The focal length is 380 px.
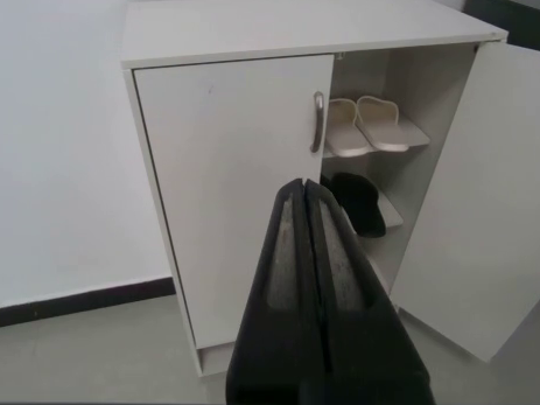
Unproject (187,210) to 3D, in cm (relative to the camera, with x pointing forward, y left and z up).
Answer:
(49.5, 10.8, -1.1)

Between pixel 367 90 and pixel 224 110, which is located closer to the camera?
pixel 224 110

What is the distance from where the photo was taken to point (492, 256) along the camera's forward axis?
23.84 inches

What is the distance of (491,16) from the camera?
0.635 metres

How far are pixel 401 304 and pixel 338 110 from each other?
433 mm

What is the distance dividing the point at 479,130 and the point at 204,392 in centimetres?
72.0

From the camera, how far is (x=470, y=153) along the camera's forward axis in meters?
0.554

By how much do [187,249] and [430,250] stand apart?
0.434m

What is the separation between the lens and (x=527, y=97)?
0.471 meters

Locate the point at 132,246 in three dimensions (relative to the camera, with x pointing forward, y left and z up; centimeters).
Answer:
(85.3, 30.9, -10.0)

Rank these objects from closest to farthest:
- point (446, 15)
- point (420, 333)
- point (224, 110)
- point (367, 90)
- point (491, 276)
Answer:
point (224, 110), point (446, 15), point (491, 276), point (367, 90), point (420, 333)

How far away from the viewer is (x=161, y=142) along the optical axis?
16.68 inches

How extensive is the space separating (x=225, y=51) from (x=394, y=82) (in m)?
0.434

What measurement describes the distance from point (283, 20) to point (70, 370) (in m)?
0.829

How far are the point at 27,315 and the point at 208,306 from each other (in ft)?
1.748

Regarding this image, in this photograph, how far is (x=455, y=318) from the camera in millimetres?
722

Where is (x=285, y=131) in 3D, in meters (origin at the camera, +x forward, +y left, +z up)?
(0.467, -0.018, 0.086)

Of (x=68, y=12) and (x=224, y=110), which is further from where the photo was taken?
(x=68, y=12)

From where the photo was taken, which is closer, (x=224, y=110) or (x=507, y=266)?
(x=224, y=110)

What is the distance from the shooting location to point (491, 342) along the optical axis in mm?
689

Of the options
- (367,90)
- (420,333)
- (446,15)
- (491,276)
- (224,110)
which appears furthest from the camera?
(420,333)

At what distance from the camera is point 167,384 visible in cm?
81.4

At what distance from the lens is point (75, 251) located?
0.819 metres
